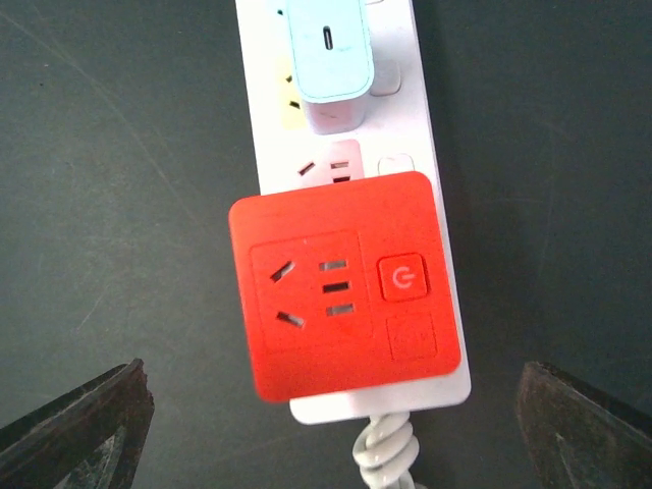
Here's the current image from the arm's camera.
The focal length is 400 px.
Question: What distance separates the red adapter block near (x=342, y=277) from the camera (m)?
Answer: 0.110

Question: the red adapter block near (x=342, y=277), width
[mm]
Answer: 58

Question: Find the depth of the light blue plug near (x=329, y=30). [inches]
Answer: 5.1

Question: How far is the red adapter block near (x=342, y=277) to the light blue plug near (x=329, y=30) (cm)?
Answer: 8.2

